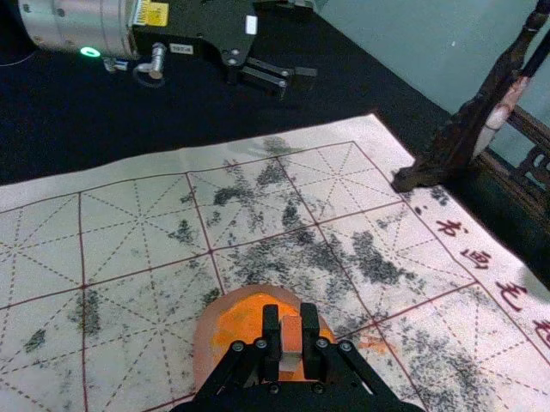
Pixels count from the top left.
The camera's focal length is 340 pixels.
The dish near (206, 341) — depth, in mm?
Seen from the camera, the dish near (206, 341) lies at a depth of 220 mm.
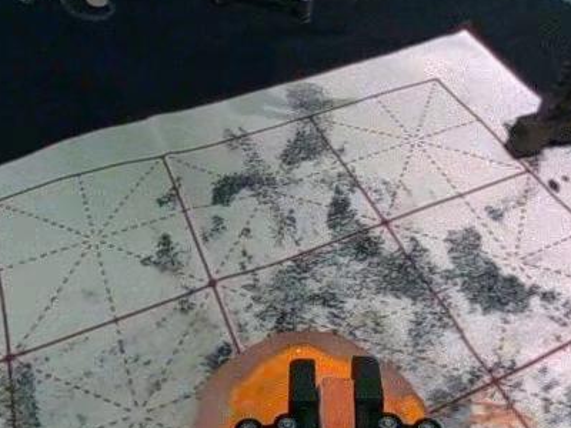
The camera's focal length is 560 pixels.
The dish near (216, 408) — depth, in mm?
Seen from the camera, the dish near (216, 408) lies at a depth of 230 mm.
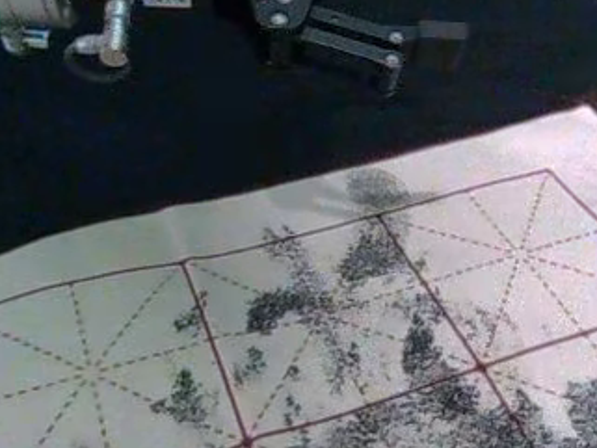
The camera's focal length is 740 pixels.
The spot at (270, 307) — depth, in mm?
Seen from the camera, the spot at (270, 307) lies at a depth of 315 mm.
